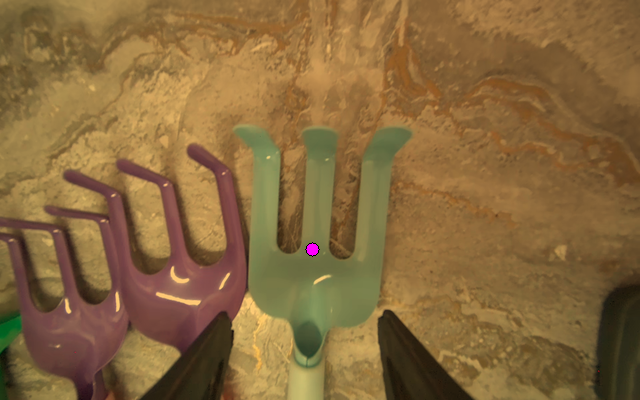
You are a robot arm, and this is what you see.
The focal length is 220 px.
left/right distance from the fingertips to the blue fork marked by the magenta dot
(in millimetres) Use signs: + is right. +2
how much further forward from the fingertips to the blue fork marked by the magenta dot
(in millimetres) 26
